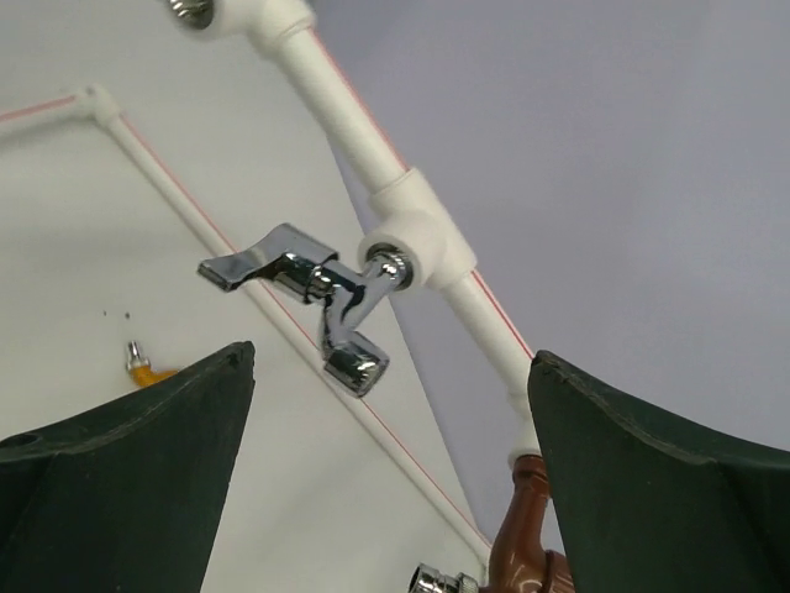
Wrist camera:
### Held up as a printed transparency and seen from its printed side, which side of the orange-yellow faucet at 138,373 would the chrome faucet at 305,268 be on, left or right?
Right

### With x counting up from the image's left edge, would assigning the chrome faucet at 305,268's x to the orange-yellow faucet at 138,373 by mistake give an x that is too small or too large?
Too large

